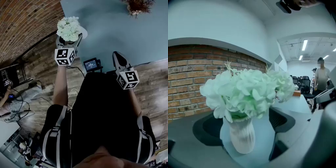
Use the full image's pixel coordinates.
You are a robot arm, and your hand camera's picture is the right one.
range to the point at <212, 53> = 35.8 cm.
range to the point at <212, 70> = 37.8 cm.
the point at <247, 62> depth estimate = 72.9 cm.
